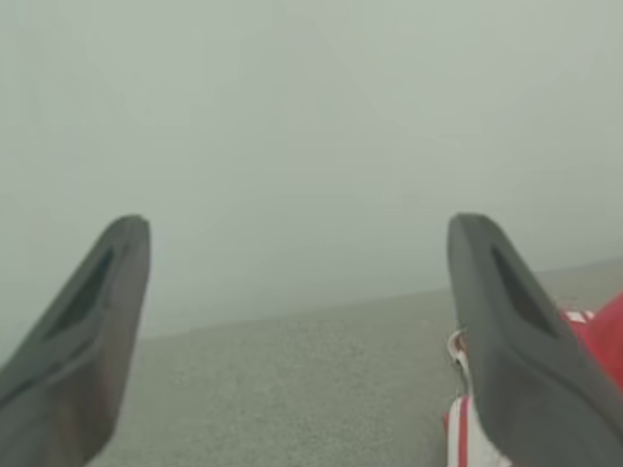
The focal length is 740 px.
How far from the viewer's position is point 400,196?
1.940 feet

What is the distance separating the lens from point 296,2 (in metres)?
0.511

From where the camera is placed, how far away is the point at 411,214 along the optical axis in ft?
1.965

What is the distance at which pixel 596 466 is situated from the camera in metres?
0.074

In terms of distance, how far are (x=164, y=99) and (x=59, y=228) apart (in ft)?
0.396

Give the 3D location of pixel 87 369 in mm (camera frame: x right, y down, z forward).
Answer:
(-26, 16, 83)

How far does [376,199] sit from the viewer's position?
0.587m

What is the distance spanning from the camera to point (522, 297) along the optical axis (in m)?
0.096

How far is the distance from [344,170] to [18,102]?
242 millimetres

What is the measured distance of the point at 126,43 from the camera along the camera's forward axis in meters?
0.491

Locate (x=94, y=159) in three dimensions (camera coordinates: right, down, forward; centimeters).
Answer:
(-15.3, -5.2, 51.3)

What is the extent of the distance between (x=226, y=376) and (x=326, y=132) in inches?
9.34

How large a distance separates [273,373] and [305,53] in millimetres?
252

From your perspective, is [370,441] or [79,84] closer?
[370,441]

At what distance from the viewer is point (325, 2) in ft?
1.695

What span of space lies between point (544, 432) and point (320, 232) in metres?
0.502

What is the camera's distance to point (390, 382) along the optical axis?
370 mm

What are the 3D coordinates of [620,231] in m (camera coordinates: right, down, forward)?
(0.276, -0.002, 0.659)

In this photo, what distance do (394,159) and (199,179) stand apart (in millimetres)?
154
